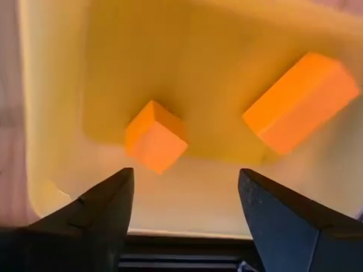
If you measured straight from the small solid orange cube seen at (154, 138) to pixel (9, 27) with a ruler, what would you get in cm? No need to be exact. Just the number. 11
Depth to the shallow yellow plastic tray seen at (61, 90), please. Report lengths in cm. No need to be exact. Just the number. 16
the depth at the small solid orange cube seen at (154, 138) in cm? No need to be exact. Just the number. 16
Which is the closer of the two, pixel (212, 179) or pixel (9, 27)? pixel (9, 27)
From the camera, how far is the longer orange bar seen at (300, 102) in cm? No need to be exact. Just the number. 15
Tell me the distance from the camera to pixel (194, 146). Report lengths in cm. No need to be exact. Just the number. 20
Find the depth of pixel (67, 180). Report lengths in cm. No need to be exact. Just the number. 20
